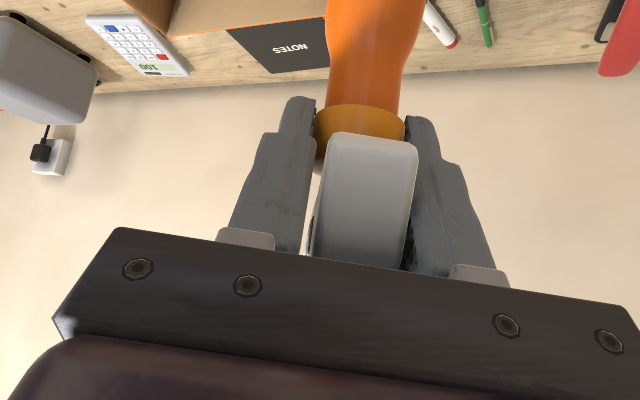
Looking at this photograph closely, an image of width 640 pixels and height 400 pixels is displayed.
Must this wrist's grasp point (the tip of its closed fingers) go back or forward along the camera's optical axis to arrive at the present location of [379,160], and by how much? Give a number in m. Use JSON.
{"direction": "back", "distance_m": 0.054}

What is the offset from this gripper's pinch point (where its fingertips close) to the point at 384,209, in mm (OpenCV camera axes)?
(3, 27, -53)

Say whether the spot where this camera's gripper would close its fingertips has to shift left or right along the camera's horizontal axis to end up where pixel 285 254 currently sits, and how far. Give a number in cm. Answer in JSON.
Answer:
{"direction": "left", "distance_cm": 2.0}

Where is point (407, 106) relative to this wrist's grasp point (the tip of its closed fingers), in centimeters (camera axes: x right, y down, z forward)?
(12.2, -12.1, 44.4)

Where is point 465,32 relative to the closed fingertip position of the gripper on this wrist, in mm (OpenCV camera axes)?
(172, -189, 337)

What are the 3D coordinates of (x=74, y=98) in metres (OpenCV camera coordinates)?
(-0.436, -0.180, 0.681)

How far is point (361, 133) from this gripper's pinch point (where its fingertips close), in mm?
29

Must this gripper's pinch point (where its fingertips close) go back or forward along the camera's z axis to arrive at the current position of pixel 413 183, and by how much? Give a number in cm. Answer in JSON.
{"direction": "back", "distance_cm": 5.3}

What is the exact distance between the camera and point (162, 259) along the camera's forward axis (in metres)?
0.064

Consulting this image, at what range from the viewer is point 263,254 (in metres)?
0.068

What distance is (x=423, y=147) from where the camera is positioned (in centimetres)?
12.5

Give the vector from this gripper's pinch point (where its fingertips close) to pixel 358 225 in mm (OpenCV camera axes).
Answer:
(-4, 31, -53)

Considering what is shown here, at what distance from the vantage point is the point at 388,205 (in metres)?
0.098

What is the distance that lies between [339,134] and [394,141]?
0.57 inches

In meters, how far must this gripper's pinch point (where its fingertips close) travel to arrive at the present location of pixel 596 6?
0.431

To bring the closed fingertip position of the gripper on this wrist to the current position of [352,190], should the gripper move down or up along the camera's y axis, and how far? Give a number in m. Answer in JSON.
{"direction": "down", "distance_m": 0.022}

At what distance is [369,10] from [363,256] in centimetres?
8.5

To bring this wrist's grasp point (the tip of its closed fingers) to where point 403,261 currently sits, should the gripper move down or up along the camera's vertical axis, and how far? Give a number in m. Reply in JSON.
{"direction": "down", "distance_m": 0.042}

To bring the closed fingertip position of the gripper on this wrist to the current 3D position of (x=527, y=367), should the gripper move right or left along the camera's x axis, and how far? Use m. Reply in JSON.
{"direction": "right", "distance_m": 0.018}
